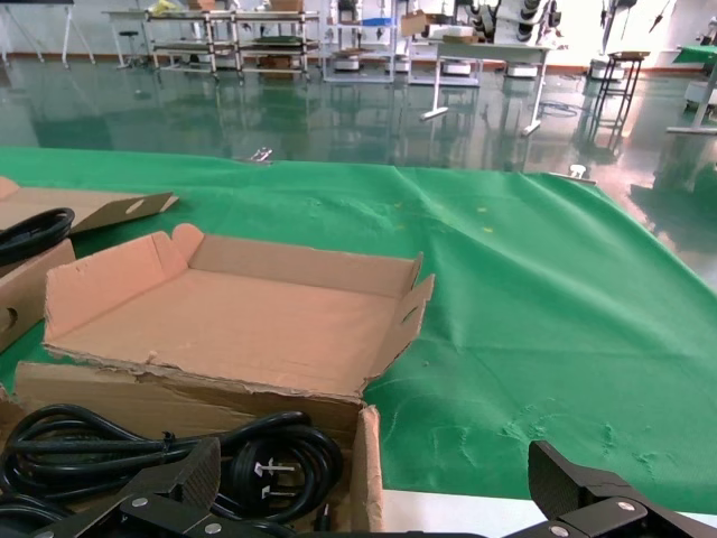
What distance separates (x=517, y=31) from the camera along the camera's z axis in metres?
3.241

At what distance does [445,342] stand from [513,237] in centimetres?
21.5

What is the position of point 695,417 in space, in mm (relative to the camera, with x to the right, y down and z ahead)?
(229, 100, 297)

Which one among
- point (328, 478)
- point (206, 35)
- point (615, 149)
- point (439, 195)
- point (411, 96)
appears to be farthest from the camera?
point (206, 35)

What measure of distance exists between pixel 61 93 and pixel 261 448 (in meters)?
5.276

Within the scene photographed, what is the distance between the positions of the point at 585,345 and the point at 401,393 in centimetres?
16.4

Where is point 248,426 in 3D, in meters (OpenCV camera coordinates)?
(-0.062, 0.085, 0.240)

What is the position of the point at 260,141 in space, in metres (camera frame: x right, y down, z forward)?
(-0.738, -0.951, 3.224)

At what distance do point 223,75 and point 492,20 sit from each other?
303.8 cm

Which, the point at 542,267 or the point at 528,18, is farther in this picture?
the point at 528,18

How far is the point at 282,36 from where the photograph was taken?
4.711 meters

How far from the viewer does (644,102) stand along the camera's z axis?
416.6cm

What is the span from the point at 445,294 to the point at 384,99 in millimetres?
4065

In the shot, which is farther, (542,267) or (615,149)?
(615,149)

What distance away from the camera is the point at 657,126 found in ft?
11.799

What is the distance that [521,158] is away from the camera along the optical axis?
295.5 cm

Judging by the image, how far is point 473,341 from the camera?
36.4cm

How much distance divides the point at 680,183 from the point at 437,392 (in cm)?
309.0

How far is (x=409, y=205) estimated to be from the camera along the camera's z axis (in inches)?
23.17

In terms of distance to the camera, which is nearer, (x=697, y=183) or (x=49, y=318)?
(x=49, y=318)

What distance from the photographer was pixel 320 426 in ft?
0.862

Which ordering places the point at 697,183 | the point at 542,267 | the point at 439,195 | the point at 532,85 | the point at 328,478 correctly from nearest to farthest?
the point at 328,478 < the point at 542,267 < the point at 439,195 < the point at 697,183 < the point at 532,85

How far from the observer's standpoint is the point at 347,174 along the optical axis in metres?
0.684
